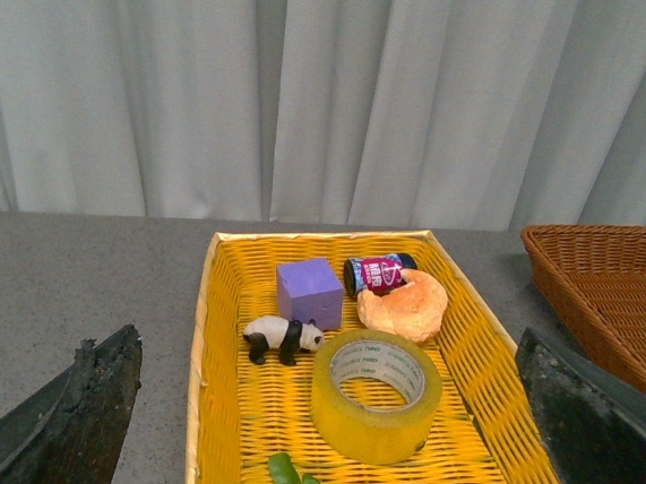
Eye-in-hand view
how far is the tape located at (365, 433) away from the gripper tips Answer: 27.8 centimetres
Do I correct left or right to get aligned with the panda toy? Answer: Left
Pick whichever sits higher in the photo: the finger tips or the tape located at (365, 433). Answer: The finger tips
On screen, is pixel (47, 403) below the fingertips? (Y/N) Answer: Y
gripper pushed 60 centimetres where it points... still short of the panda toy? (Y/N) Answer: N
